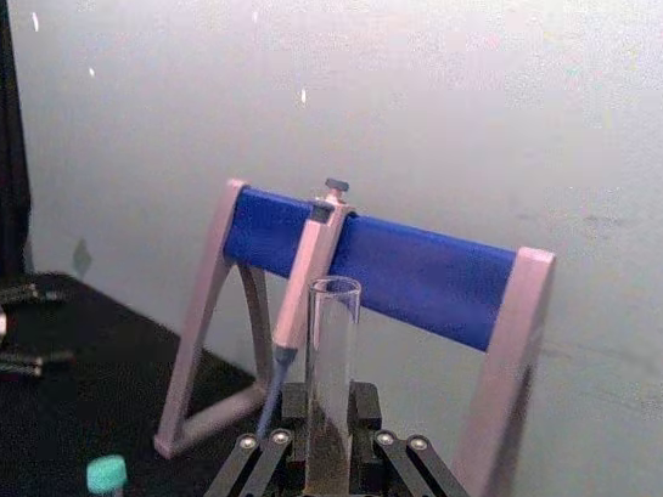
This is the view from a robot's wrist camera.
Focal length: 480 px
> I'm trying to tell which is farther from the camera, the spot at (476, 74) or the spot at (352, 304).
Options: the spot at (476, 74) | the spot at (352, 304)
the spot at (476, 74)
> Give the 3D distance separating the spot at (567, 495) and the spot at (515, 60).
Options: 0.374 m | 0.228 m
0.374 m
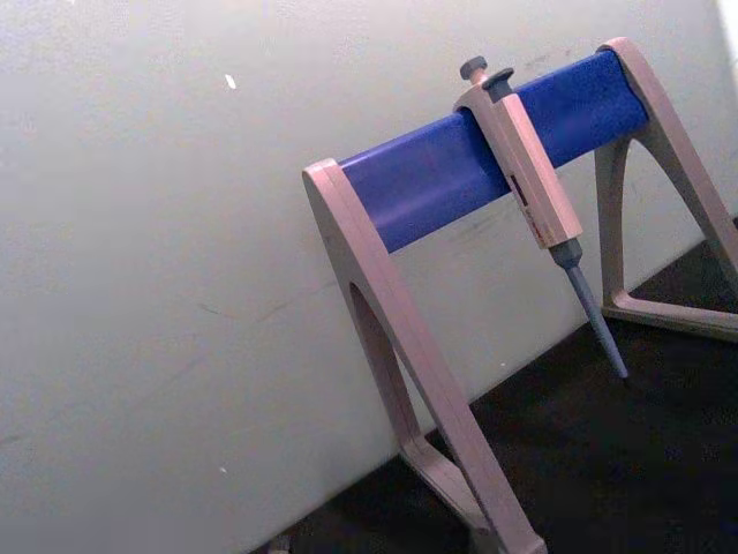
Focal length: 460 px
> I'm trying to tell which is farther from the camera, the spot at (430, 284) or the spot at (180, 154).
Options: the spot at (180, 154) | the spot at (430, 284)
the spot at (430, 284)
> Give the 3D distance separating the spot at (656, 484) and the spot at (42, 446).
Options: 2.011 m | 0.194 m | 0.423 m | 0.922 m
0.423 m
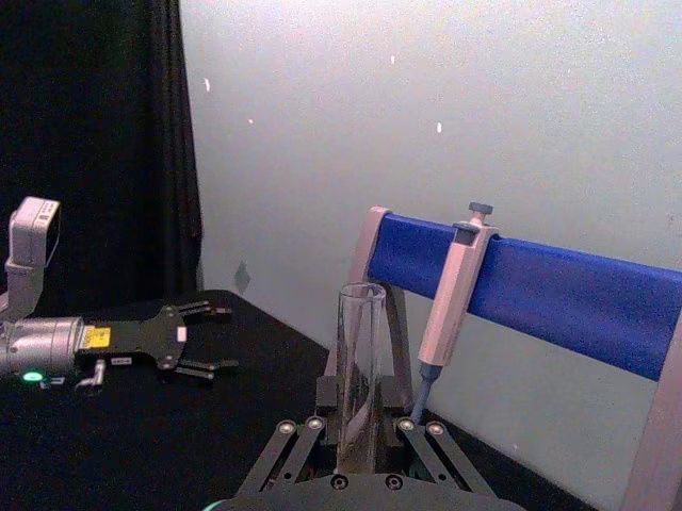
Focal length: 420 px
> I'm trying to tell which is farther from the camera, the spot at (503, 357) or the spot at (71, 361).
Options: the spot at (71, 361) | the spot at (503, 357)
the spot at (503, 357)
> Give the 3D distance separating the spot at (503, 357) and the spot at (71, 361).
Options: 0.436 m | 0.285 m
0.436 m
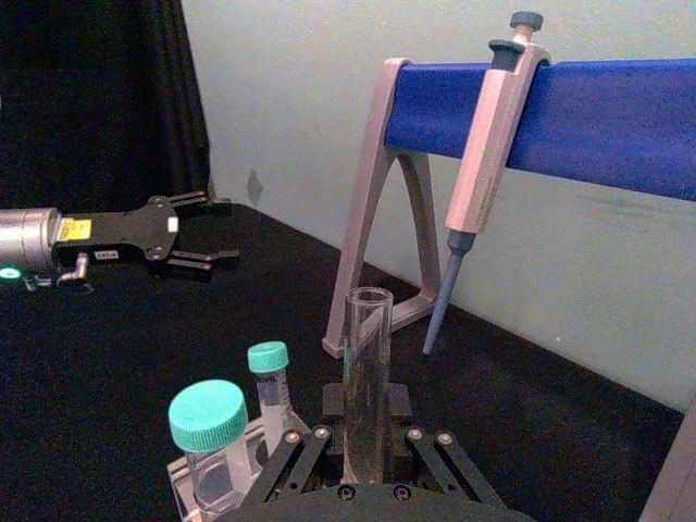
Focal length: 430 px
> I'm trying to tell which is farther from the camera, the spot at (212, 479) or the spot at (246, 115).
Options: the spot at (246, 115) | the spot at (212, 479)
the spot at (246, 115)
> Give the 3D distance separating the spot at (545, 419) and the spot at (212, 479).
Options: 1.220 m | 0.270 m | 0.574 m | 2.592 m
0.270 m
